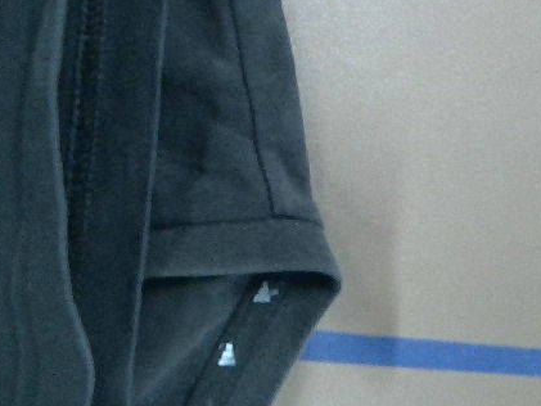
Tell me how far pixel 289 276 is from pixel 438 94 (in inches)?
3.04

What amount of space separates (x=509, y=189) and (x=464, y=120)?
0.095 feet

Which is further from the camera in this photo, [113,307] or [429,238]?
[429,238]

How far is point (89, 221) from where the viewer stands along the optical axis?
0.539ft

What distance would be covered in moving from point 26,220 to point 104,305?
3.0 centimetres

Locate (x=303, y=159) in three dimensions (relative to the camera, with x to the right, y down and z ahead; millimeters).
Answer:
(10, -13, 179)

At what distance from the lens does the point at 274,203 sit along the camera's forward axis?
177 millimetres

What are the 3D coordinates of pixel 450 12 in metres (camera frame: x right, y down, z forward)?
(0.059, -0.063, 0.192)

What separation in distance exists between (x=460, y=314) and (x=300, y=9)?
112mm

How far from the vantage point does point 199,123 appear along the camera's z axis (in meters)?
0.173

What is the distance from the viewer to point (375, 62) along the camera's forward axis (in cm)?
18.7

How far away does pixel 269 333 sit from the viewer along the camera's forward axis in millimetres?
177

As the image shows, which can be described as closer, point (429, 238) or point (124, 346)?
point (124, 346)

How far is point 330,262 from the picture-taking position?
0.175 metres

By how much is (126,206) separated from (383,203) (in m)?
0.079

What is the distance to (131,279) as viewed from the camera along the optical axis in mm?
165

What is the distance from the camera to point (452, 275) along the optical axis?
0.195m

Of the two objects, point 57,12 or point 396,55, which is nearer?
point 57,12

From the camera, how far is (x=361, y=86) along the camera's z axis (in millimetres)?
186

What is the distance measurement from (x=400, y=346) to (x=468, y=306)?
0.027 metres

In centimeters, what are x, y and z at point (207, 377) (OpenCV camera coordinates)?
(-1.8, 5.0, 17.4)
